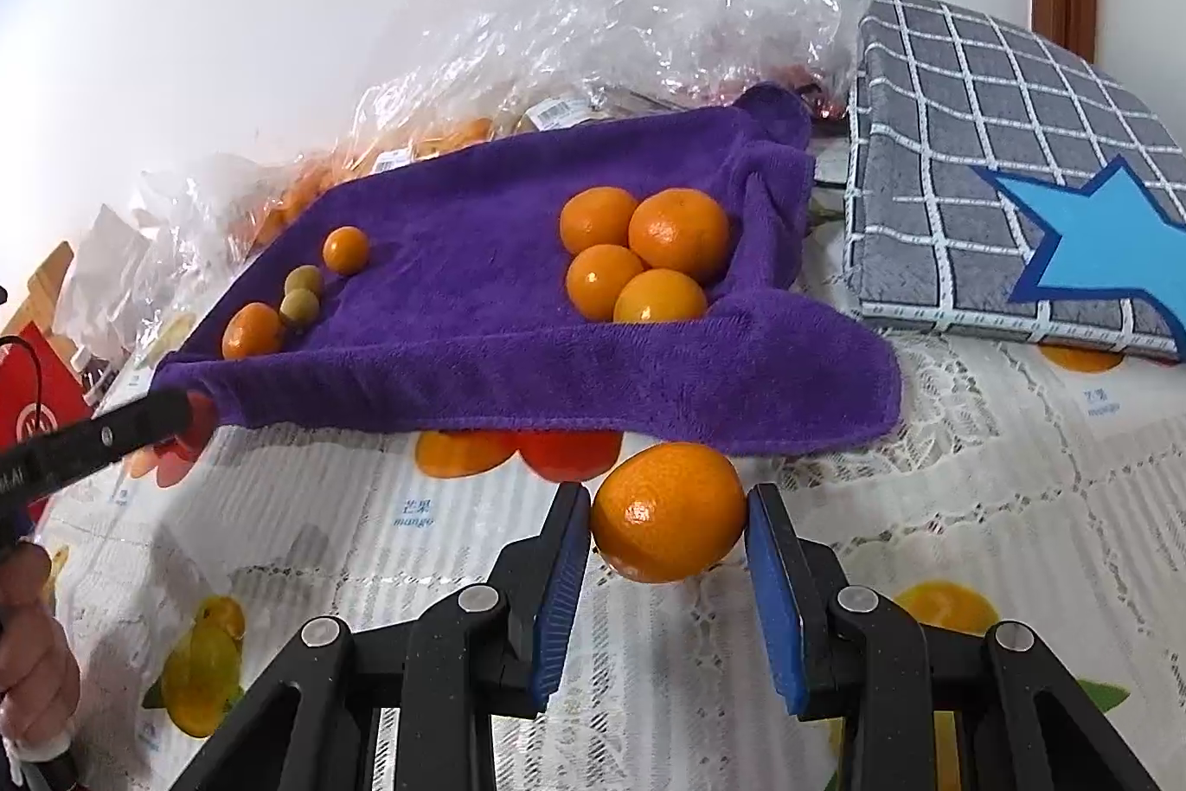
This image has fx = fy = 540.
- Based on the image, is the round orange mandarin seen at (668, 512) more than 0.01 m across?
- yep
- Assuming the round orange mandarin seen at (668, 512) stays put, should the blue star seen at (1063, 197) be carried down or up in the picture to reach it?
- down
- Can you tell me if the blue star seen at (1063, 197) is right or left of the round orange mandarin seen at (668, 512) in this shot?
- right
